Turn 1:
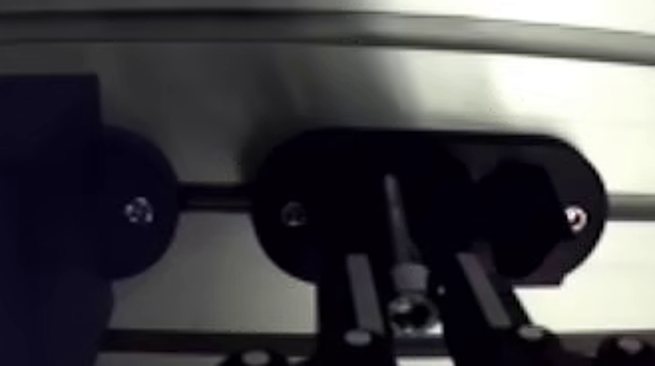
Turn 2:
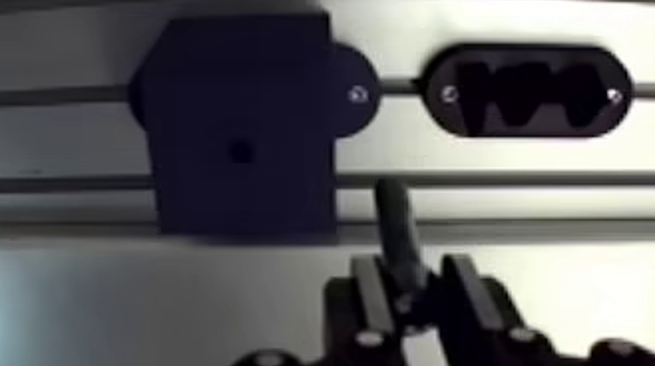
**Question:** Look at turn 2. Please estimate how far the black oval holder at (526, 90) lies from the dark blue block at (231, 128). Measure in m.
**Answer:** Straight line: 0.132 metres.

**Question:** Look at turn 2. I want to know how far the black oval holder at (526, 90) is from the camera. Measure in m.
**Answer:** Roughly 0.331 metres from the viewpoint.

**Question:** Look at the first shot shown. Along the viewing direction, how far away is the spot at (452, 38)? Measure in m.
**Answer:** Maybe 0.212 metres.

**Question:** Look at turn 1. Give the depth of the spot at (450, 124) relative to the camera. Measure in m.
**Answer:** 0.214 metres from the camera.

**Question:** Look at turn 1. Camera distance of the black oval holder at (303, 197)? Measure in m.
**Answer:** It's about 0.210 metres away.

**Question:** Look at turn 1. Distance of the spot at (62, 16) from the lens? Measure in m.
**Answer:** Its depth is about 0.201 metres.

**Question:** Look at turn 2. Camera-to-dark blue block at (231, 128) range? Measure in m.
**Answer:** Around 0.296 metres.

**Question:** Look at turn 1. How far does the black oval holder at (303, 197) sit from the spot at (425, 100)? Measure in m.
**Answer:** Roughly 0.043 metres.

